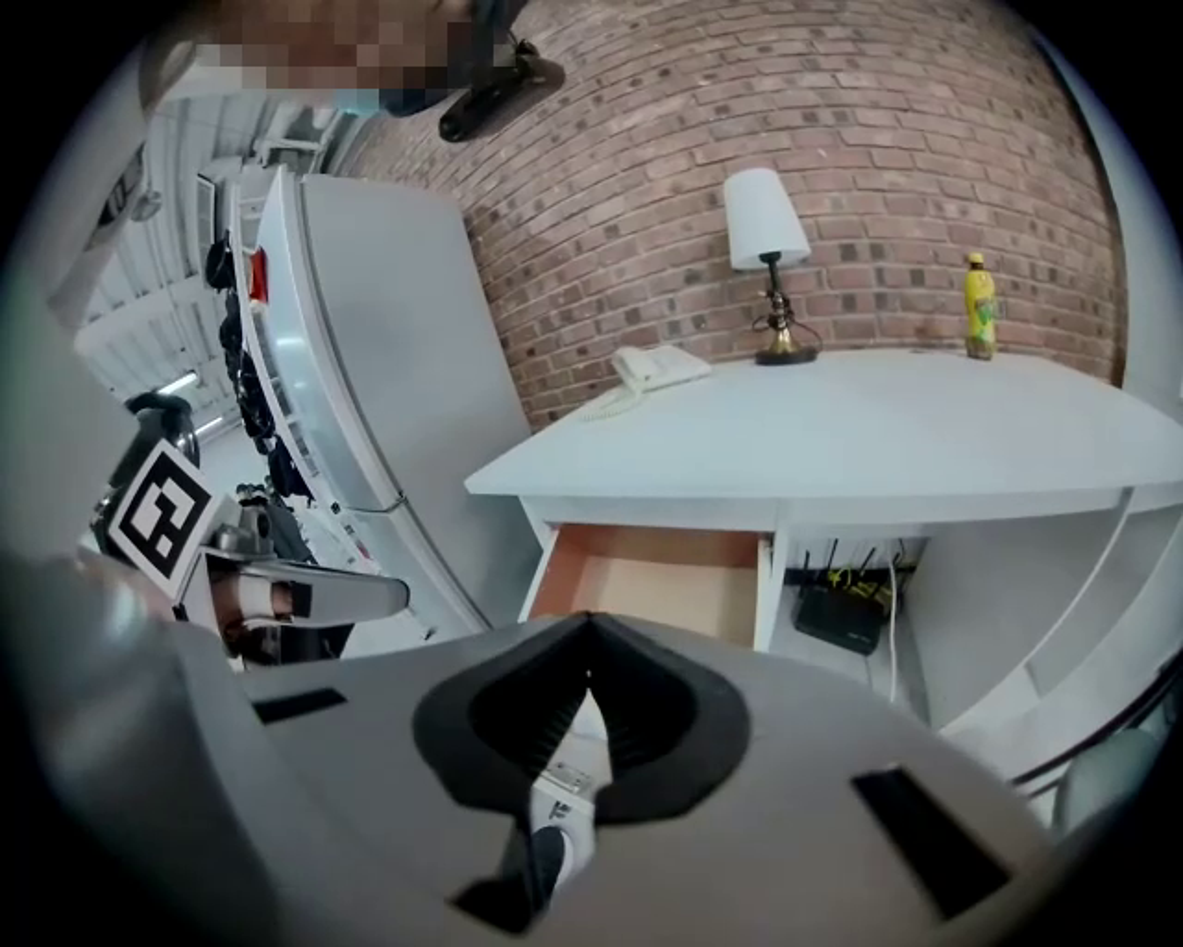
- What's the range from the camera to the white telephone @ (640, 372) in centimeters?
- About 49.8cm.
